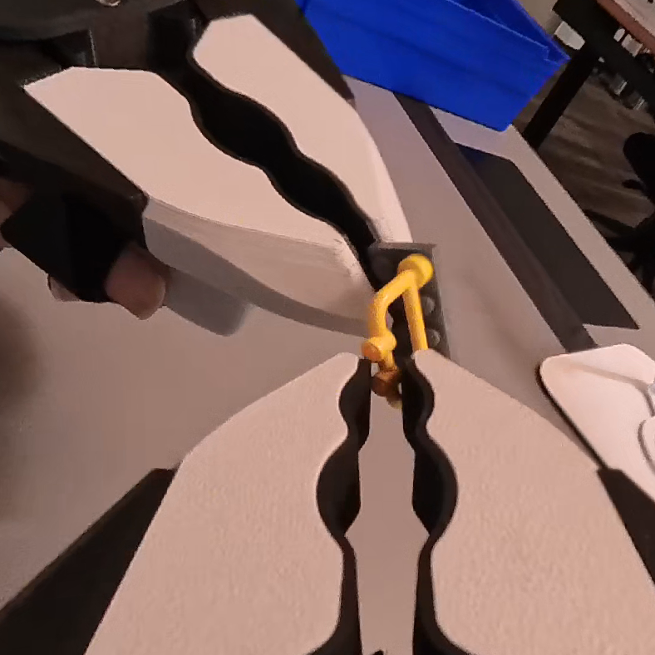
- What's the camera depth reading for point [187, 278]? Report lengths in centimetres. Just the number.
= 17.4
- How far apart are point [607, 318] and the yellow lego bar at [421, 315] in real space, point to point? Report lengths in centimetres. Just the number.
= 49.2
- Let me know the depth of the yellow lego bar at [421, 315]. Report lengths in centimetres. Just the number.
= 13.9
- What's the camera depth reading for point [91, 14]? Report lengths in centimetres. Just the number.
= 17.1
